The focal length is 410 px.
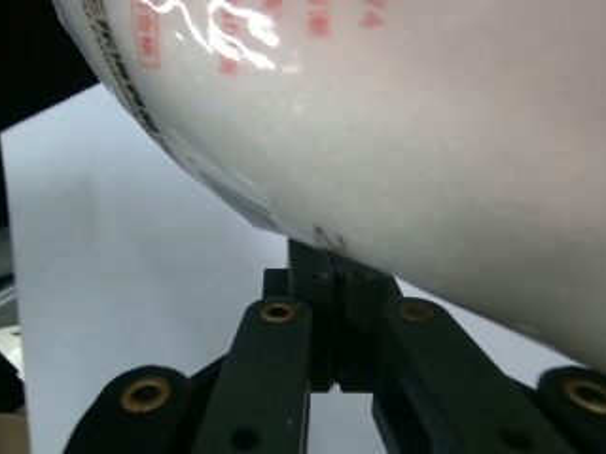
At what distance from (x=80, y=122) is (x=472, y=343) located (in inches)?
14.53

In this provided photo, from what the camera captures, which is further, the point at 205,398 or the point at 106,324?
the point at 106,324

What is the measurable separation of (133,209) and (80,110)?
16.4 centimetres

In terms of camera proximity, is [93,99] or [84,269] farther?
[93,99]

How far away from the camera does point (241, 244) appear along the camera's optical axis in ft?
0.715

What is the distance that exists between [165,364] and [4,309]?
1.162m

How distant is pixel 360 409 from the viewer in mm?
153

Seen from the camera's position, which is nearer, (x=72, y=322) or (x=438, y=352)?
(x=438, y=352)

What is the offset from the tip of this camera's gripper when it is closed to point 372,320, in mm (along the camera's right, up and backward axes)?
(9, -10, 29)

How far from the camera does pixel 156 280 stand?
0.215 meters

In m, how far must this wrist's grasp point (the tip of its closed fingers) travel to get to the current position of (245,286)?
0.096

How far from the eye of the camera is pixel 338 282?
8.5 cm

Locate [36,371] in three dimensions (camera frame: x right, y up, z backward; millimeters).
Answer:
(-131, -71, -195)

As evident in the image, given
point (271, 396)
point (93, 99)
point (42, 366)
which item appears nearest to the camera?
point (271, 396)

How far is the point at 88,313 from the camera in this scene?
0.693ft

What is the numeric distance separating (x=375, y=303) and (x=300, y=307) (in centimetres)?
1.6

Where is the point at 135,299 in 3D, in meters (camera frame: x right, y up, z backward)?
(-0.087, -0.038, -0.210)

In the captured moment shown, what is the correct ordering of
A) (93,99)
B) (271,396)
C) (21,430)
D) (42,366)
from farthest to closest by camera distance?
(93,99)
(21,430)
(42,366)
(271,396)

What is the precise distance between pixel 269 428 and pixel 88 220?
0.821 feet

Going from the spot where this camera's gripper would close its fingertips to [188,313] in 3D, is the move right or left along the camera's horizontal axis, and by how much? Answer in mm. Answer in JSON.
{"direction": "left", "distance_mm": 61}

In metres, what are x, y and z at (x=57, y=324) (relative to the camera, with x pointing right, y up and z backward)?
(-0.130, -0.052, -0.211)

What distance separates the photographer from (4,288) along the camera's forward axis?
1113mm

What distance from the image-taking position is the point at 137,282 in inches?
8.57

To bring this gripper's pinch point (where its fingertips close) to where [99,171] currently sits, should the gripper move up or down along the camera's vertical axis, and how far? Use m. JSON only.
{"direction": "up", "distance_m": 0.049}

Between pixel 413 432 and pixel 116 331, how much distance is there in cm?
17.4

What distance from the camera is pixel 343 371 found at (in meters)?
0.086

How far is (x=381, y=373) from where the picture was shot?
7.8 centimetres
